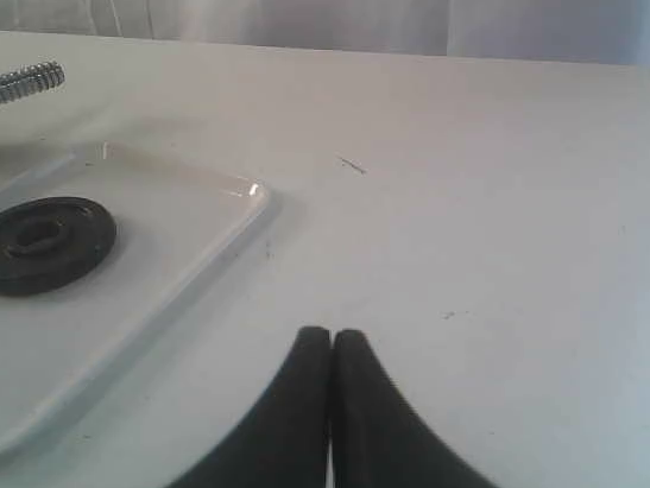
**How far into the scene is point <225, 338>, counting from the camera? Measure in cm. Just the number.**
33.2

**Say the depth of point <193, 382>. Measure in cm. Just the number.**
31.0

**Tell me how far into the scene the black plate @ <38, 246> sits, measured from the camera. Measure in cm. Just the number.**
38.4

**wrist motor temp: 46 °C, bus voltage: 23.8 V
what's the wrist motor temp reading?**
The wrist motor is at 46 °C.

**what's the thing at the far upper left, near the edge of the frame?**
It's a ribbed, grey metallic-looking rod or coil, cut off by the left edge.

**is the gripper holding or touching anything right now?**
nothing, fingers are empty

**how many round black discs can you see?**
just one

**Straight-line distance, the black plate @ <38, 246> to the tray @ <191, 254>? Measure in cm. Just the number.**
9.7

